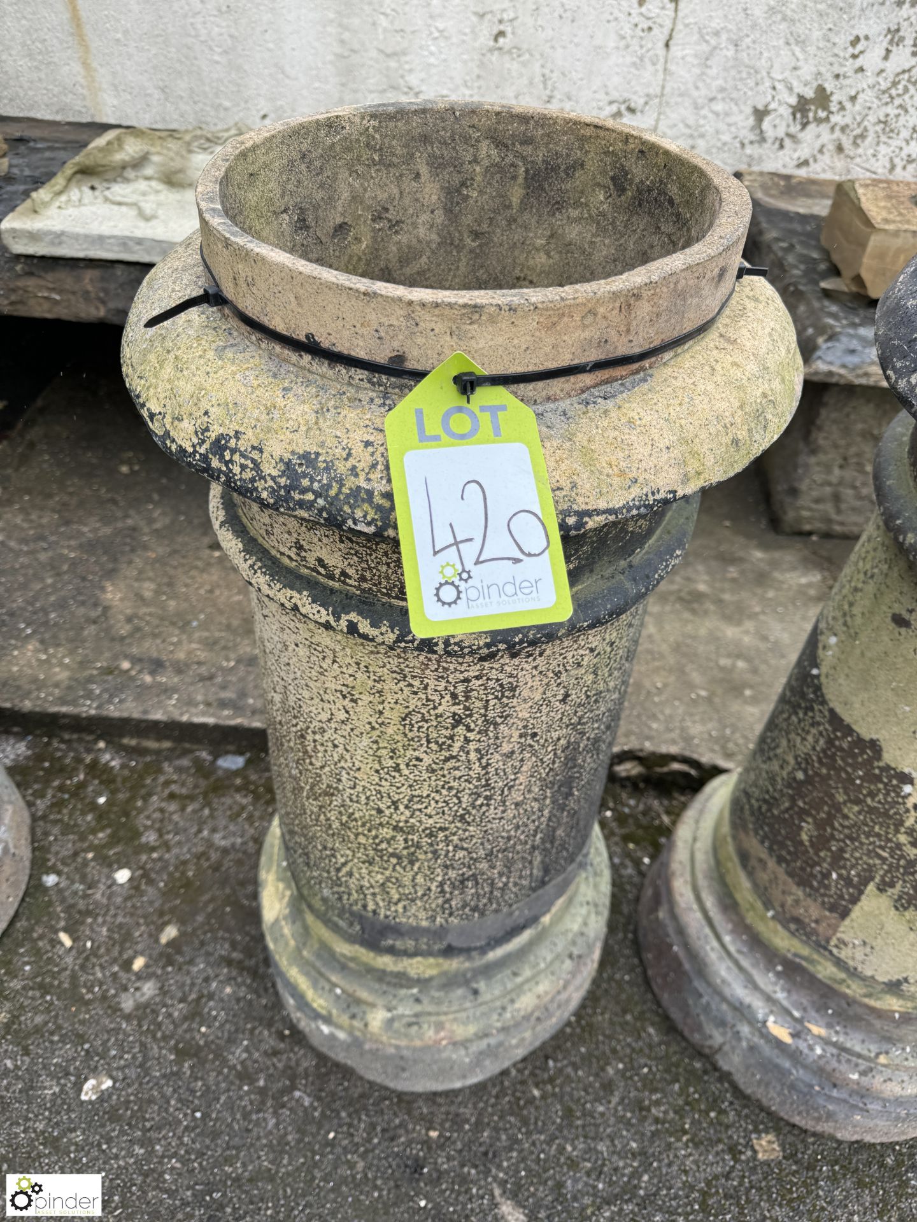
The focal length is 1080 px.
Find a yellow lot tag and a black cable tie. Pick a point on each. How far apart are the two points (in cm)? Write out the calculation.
Yellow lot tag: at (474, 508), depth ≈ 51.2 cm
Black cable tie: at (461, 378), depth ≈ 52.5 cm
Offset in the image plane ≈ 6.5 cm
Depth offset = 52.5 - 51.2 = 1.3 cm
Total distance = √(offset in the image plane² + depth offset²) = √(6.5² + 1.3²) = 6.6 cm
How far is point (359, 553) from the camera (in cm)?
61.5
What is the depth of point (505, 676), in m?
0.684
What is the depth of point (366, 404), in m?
0.558
